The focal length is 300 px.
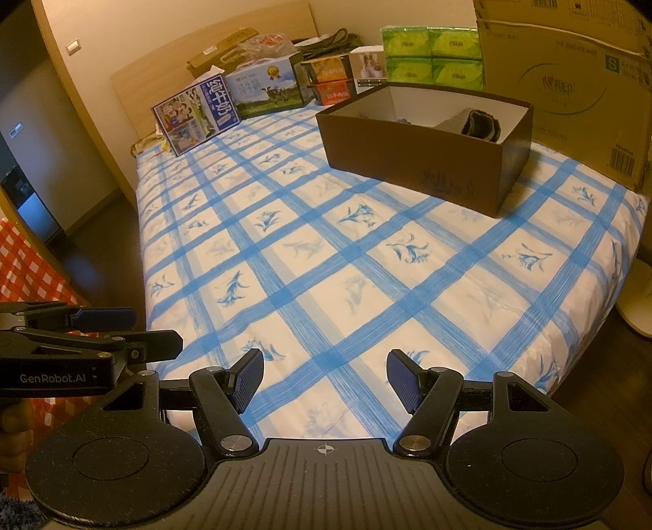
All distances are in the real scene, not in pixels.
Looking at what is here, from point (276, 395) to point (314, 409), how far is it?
45 mm

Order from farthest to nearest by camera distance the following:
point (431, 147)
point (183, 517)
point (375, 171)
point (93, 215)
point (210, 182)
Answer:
1. point (93, 215)
2. point (210, 182)
3. point (375, 171)
4. point (431, 147)
5. point (183, 517)

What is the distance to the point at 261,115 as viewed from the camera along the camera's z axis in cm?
101.9

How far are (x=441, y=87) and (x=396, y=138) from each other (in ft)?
0.818

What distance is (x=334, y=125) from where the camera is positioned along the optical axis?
0.491m

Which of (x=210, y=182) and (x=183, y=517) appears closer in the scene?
(x=183, y=517)

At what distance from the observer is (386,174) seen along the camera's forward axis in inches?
19.43

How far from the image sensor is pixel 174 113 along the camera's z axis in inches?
33.96

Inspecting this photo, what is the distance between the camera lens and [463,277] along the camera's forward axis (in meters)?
0.339

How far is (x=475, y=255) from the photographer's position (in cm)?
35.6

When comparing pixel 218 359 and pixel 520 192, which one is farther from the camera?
pixel 520 192

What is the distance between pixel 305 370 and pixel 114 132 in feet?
6.226

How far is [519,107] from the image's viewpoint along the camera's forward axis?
16.36 inches

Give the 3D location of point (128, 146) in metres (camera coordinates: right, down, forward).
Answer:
(-1.201, -0.820, 1.439)

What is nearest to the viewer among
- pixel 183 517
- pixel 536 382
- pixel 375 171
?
pixel 183 517

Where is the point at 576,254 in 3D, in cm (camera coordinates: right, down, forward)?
(33.7, -3.7, 30.7)

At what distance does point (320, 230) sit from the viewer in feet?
1.507

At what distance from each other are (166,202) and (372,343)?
658 millimetres

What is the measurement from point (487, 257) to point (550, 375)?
16.9 centimetres

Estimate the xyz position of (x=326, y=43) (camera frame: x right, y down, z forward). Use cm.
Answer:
(0.4, -134.2, 133.3)

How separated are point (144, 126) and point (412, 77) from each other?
1.528 m

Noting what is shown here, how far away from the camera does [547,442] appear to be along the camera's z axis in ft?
0.155

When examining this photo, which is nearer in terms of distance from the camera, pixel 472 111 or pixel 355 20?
pixel 472 111
